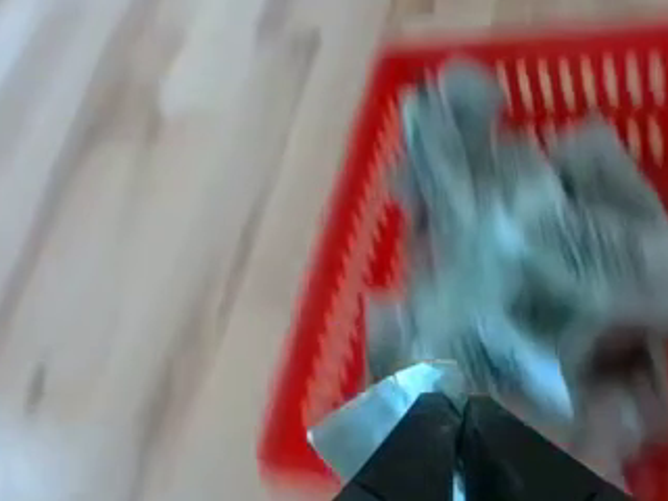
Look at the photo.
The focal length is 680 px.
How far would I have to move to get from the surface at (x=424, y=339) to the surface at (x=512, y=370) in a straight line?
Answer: 2.7 centimetres
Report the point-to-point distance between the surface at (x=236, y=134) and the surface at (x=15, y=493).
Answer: 18.1 centimetres
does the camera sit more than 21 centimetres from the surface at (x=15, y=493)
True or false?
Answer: true
